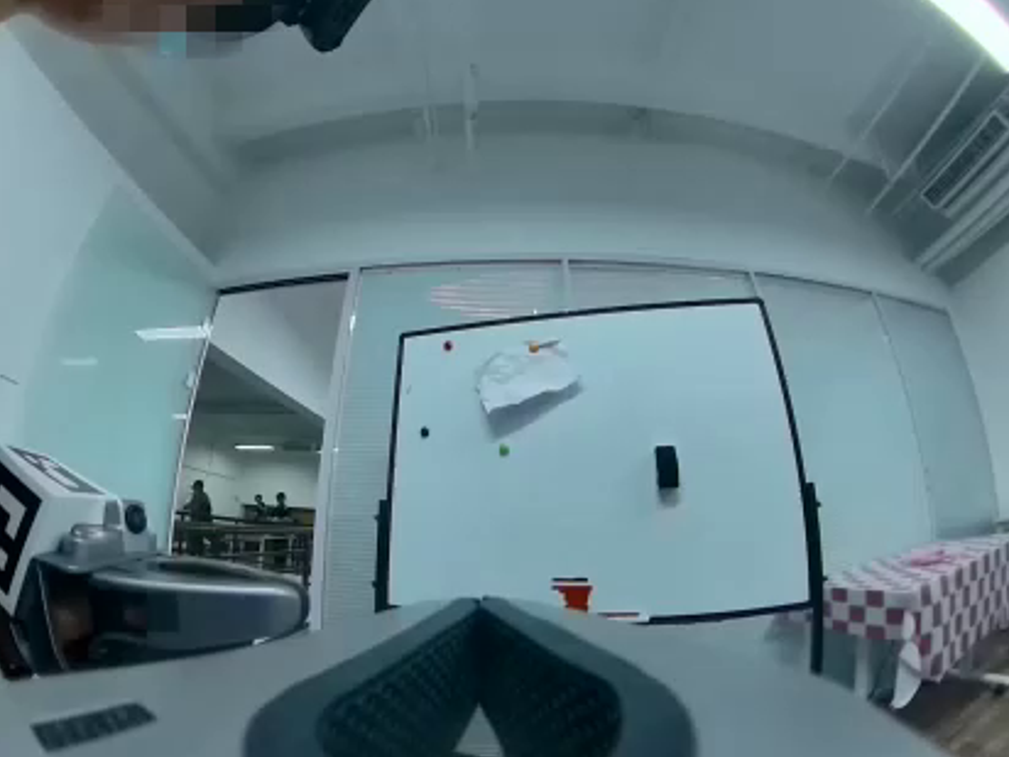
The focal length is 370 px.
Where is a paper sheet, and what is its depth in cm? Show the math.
Position in the image: (532, 368)
Opposite edges: (476, 387), (567, 358)
Span in the image = sqrt((567 - 476)^2 + (387 - 358)^2) = 96 px
Actual span: about 28.4 cm
Distance = focal length * actual span / span in the image = 370 * 28.4 / 96 = 109.5 cm
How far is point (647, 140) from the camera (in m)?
2.129
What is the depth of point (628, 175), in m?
2.141
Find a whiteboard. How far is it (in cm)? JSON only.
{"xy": [483, 523], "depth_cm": 96.7}
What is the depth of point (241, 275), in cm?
200.9
